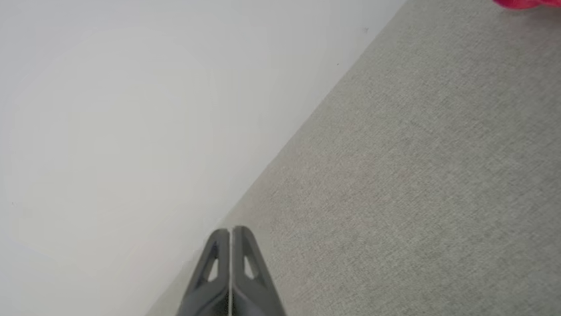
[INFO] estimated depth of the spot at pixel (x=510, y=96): 8.1 inches.
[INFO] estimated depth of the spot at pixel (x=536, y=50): 8.2 inches.
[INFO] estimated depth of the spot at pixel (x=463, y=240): 7.2 inches.
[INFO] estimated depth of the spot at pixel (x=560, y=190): 6.5 inches.
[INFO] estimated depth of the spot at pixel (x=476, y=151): 8.0 inches.
